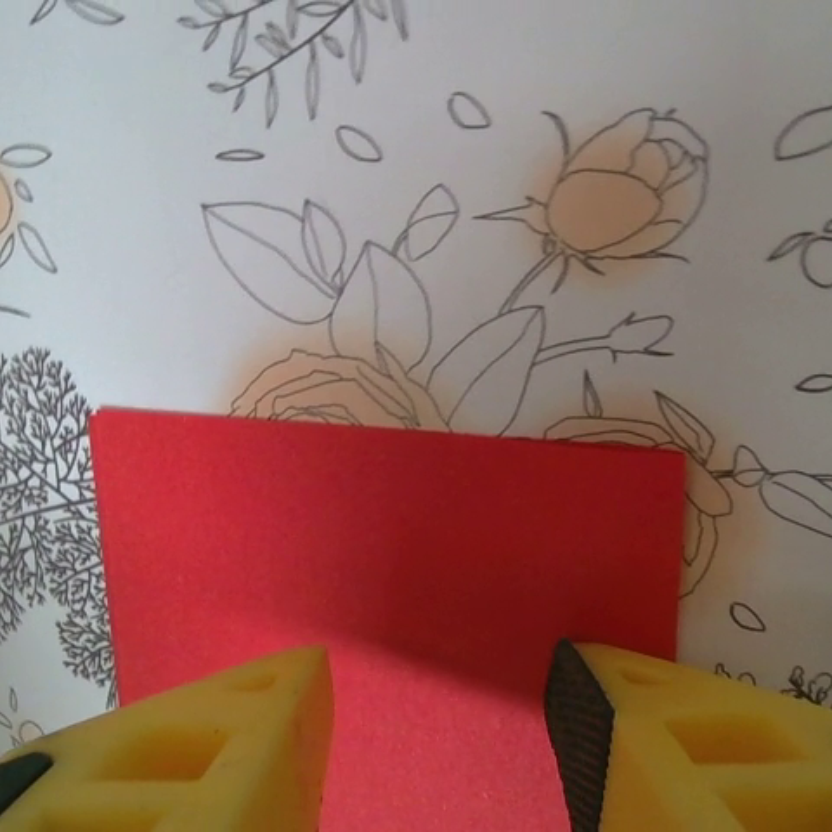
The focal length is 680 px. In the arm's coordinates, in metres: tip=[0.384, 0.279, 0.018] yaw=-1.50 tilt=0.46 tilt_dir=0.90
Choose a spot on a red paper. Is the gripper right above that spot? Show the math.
Red paper: at (434, 555)
Spot straight below the gripper: (460, 658)
Error right in the picture ≈ -0.004 m
Error up in the picture ≈ 0.015 m
Picture right, in the arm's axes = (cos(yaw), sin(yaw)) = (cos(-1.50), sin(-1.50)) = (0.071, -0.997)
Picture up, in the arm's axes = (-sin(yaw), cos(yaw)) = (0.997, 0.071)
Move = error right × picture right + error up × picture up = -0.004 × (0.071, -0.997) + 0.015 × (0.997, 0.071) = (0.015, 0.005) m
Target = tip + move = (0.384, 0.279) + (0.015, 0.005) = (0.399, 0.284) m
Length of the move = √(0.015² + 0.005²) = 0.016 m
Lined up (within 0.02 m)? 0.016 < 0.02, so yes
